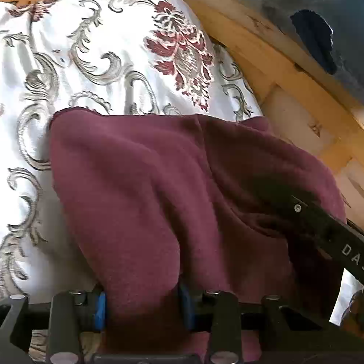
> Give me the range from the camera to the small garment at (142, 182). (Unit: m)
0.158m
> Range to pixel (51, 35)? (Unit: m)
0.296m
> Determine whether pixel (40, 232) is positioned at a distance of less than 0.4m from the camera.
Yep
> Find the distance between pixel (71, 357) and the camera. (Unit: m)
0.053m
